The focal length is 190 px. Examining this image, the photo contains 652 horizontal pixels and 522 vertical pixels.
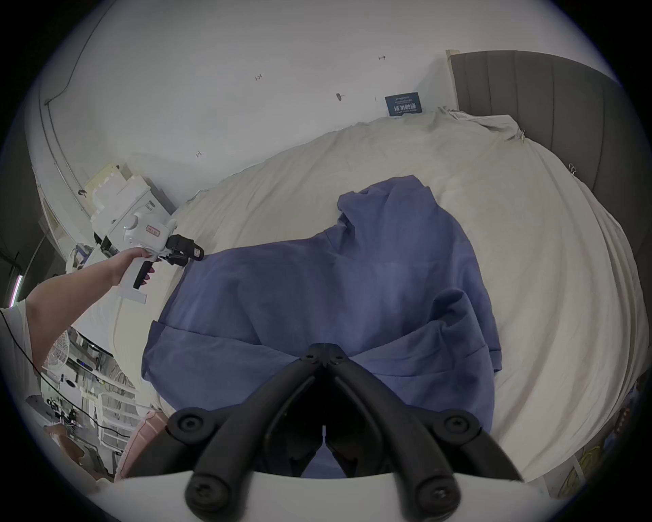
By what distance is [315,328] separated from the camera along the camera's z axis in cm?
21.7

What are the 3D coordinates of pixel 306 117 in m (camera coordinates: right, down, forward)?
(-0.104, -0.756, 0.829)

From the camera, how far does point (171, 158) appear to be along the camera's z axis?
100.1 centimetres

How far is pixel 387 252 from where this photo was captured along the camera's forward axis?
24.2 centimetres

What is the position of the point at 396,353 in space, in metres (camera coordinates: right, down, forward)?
(0.066, 0.086, 0.160)

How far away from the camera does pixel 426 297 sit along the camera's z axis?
7.52 inches

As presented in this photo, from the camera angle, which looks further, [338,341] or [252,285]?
[252,285]

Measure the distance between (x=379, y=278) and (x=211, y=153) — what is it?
1.34m

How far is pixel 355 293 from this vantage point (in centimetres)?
22.5

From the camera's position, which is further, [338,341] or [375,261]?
[375,261]

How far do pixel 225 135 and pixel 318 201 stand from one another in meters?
1.01

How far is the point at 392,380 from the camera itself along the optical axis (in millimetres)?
147

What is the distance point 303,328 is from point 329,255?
108mm

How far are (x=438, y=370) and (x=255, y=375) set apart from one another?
7.79 inches

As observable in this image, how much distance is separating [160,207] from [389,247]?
5.911 feet

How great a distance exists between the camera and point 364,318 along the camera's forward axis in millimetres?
204

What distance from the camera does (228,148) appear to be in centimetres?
97.6

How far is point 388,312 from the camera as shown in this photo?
0.655 feet

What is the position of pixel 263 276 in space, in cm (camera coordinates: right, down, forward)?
(-10.1, 2.4, 30.1)

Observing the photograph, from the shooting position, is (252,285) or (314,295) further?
(252,285)

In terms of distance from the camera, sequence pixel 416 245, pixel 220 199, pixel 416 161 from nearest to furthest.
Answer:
pixel 416 245 < pixel 416 161 < pixel 220 199

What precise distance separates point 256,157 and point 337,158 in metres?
0.75

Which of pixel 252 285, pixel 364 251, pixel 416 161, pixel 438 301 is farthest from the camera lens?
pixel 416 161
